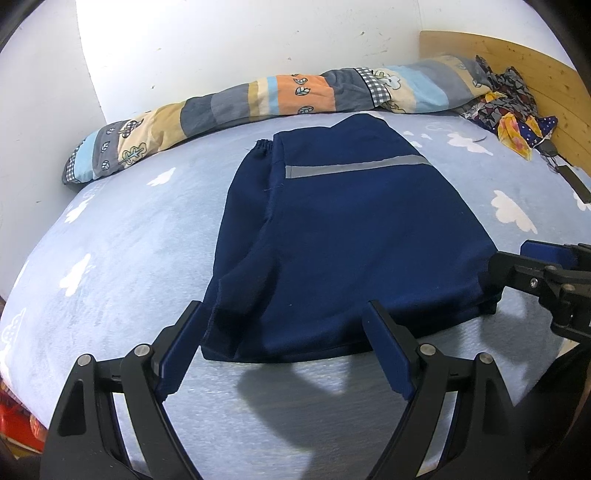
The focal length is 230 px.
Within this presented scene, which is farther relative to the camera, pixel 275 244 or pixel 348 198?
pixel 348 198

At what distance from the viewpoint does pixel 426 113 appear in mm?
561

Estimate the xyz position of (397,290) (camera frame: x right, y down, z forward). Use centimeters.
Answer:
(7.7, 3.2, 13.9)

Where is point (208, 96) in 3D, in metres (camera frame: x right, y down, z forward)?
(-0.239, -0.462, 0.582)

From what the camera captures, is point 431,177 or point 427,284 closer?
point 427,284

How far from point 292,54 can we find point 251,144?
0.820 metres

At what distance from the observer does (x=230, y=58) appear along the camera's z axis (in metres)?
0.832

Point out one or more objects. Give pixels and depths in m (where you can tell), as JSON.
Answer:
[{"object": "wooden headboard", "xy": [535, 62]}, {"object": "navy garment", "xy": [351, 236], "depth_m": 0.177}, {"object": "rolled patchwork quilt", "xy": [295, 96], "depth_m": 0.569}, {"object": "light blue cloud-print bed sheet", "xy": [110, 240], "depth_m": 0.316}]

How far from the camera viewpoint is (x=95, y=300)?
0.721ft

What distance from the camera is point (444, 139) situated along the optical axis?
0.393 metres

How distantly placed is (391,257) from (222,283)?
0.122 meters

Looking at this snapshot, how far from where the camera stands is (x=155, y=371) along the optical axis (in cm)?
6.2

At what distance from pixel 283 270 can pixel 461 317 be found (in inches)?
6.07

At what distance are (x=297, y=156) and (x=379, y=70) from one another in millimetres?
641

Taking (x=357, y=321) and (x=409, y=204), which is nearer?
(x=357, y=321)

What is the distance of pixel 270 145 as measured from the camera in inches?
11.89

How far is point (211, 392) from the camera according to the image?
0.462 ft

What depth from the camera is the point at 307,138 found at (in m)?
0.284
